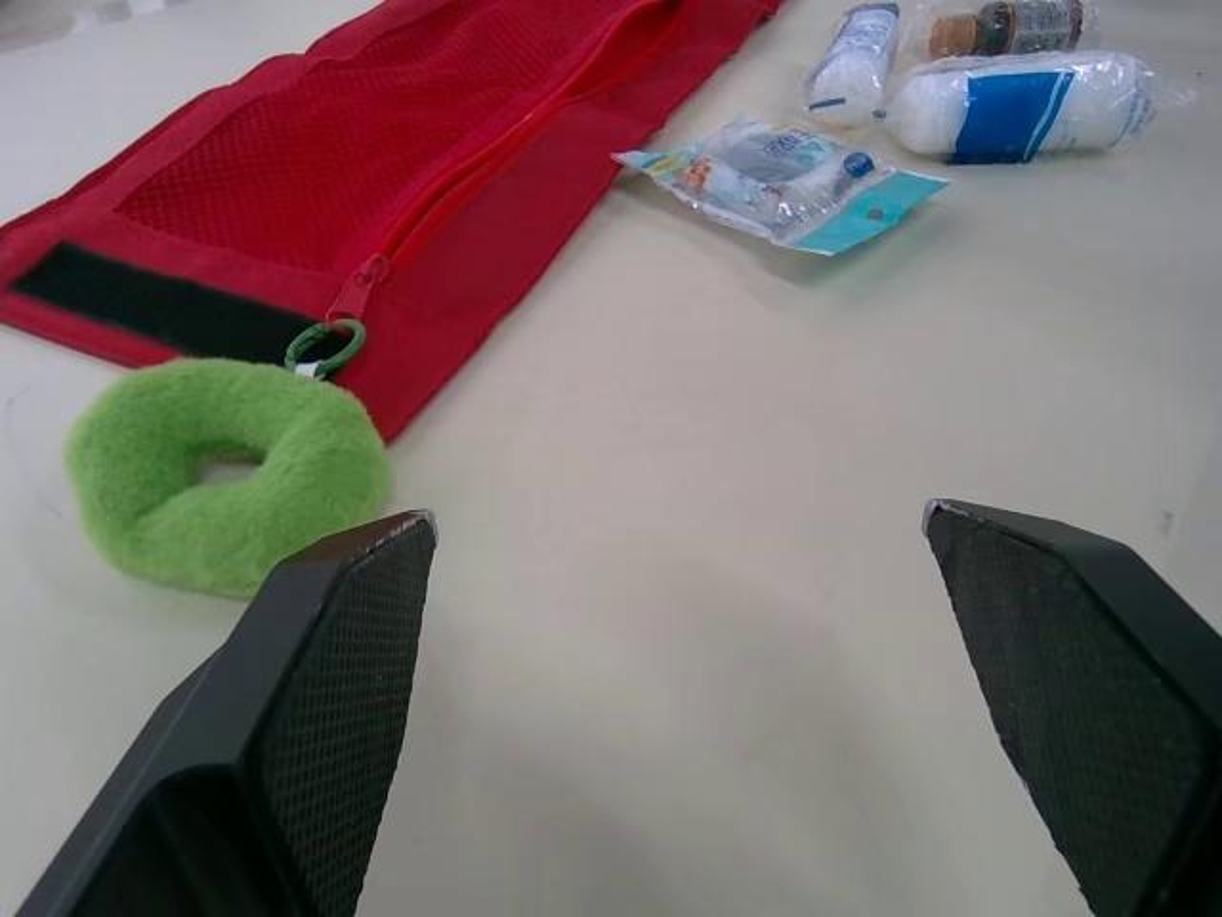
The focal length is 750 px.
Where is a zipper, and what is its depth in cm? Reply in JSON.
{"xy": [461, 182], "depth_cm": 25.3}
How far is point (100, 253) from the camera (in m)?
0.228
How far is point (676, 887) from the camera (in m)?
0.114
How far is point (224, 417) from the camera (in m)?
0.157
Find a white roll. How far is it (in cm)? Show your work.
Position in the image: (846, 85)
Edges: (825, 55), (886, 72)
Apparent span = √((886 − 825)² + (72 − 55)²) = 63 px
Real span ≈ 2.6 cm
Depth = focal length × real span / apparent span = 750 × 2.6 / 63 = 31.0 cm
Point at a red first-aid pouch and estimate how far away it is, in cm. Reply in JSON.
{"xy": [392, 176], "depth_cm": 25.4}
